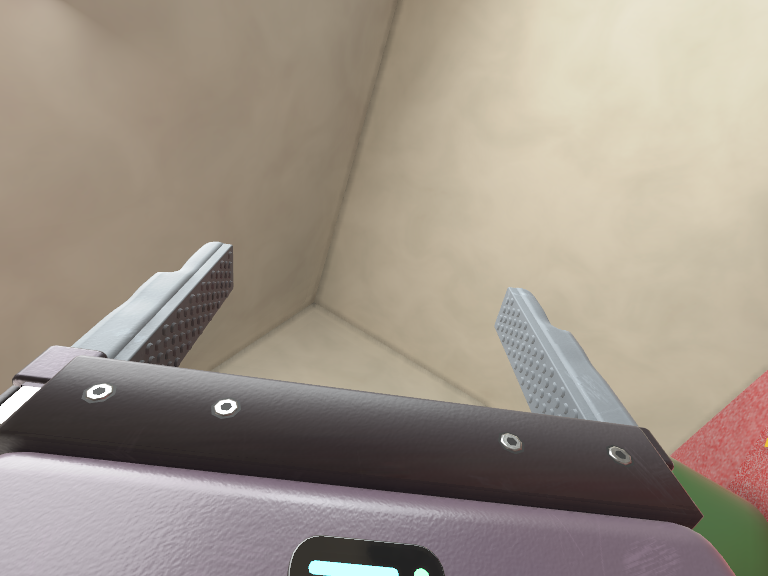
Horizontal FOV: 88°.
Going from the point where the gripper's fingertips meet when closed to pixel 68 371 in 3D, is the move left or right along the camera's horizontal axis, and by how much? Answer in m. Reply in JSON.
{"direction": "left", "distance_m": 0.049}

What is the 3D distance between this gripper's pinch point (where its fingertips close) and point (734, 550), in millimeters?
830

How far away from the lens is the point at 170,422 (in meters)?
0.06

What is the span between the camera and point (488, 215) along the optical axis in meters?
2.25

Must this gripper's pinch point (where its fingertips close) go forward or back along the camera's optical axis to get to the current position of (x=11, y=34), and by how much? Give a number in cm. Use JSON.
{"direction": "forward", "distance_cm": 69.0}

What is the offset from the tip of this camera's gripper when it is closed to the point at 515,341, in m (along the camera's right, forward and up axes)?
(0.054, -0.016, -0.020)

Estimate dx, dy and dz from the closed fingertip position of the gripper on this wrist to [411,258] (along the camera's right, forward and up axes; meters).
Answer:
(0.182, 2.397, 0.189)

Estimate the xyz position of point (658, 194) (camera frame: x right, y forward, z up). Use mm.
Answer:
(1289, 1869, 439)

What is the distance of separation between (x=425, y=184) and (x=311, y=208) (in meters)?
0.68

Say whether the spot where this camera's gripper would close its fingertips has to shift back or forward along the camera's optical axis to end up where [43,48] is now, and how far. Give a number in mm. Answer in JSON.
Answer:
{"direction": "forward", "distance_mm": 748}

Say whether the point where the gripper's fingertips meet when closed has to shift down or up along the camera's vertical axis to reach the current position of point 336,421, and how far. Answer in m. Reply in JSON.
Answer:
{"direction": "down", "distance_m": 0.024}

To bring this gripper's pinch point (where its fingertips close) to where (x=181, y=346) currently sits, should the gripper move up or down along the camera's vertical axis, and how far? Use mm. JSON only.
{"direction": "down", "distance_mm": 18}

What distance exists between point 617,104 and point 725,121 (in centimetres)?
42.1

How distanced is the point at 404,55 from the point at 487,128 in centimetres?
60.0

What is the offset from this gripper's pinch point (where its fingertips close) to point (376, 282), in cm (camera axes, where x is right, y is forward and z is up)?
(-4.6, 258.2, 3.8)

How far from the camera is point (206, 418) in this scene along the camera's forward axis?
0.07 m

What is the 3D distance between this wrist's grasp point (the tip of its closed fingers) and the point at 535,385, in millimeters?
72

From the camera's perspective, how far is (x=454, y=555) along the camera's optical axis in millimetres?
52

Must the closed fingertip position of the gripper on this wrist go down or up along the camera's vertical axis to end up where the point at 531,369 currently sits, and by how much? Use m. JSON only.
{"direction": "down", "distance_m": 0.027}

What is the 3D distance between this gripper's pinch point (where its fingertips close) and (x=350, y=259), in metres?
2.63
